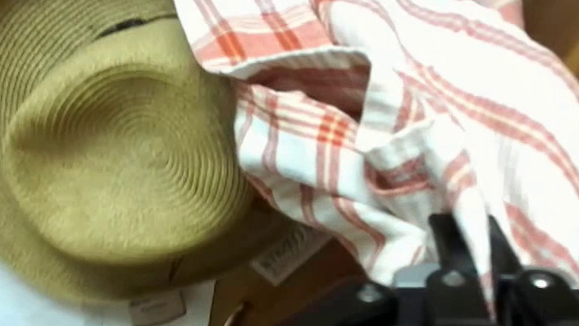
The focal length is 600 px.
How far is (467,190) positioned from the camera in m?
0.15

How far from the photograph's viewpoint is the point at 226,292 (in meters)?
0.62

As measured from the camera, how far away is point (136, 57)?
1.324 ft

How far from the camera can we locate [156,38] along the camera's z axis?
16.16 inches

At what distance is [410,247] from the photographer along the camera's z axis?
0.570ft

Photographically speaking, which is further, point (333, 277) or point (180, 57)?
point (333, 277)

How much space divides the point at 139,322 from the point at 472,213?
20.73 inches

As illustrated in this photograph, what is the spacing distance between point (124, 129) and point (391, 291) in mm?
340

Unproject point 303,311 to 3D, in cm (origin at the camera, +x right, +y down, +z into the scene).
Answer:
(0.3, 2.8, 11.4)

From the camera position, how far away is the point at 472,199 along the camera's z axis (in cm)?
15.1

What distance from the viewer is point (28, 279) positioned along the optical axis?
1.805 feet

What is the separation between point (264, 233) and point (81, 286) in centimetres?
16.8

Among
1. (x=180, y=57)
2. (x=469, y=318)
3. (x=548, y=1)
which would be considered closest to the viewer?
(x=469, y=318)

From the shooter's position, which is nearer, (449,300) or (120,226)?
(449,300)

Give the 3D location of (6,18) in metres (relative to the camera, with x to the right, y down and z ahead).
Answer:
(-0.211, -0.108, 0.483)

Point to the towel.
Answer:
(518,107)

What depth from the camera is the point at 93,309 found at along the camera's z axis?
23.66 inches

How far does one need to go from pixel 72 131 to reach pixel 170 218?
87mm
